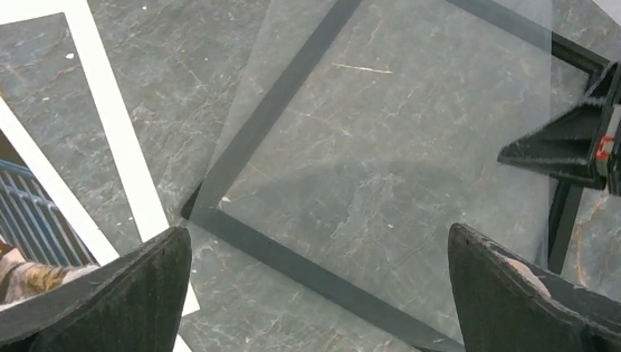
Q: Quick one: depth of point (547, 98)? Answer in cm. Number only.
A: 56.8
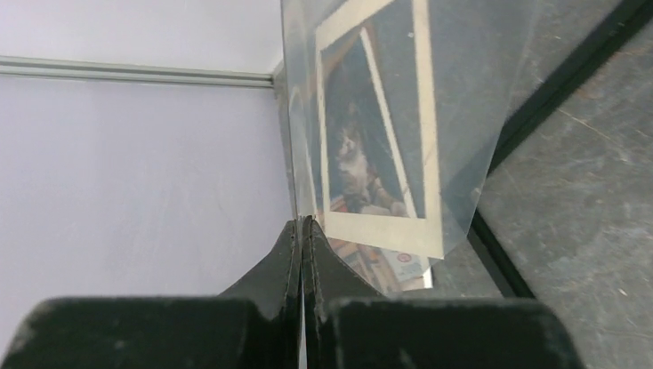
Q: Quick one: depth of point (62, 293)? Answer in cm. Number only.
A: 71.1
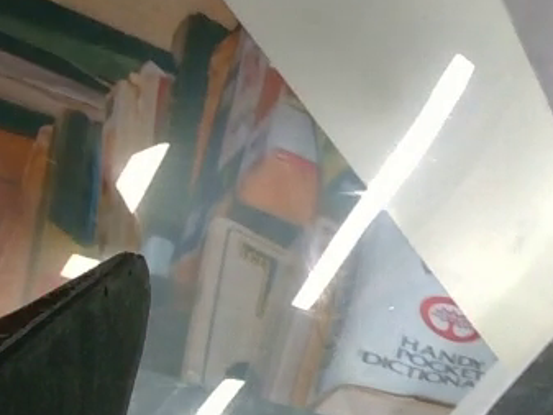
Q: Quick one: depth of point (158, 264)? Answer in cm. Number only.
A: 16.8
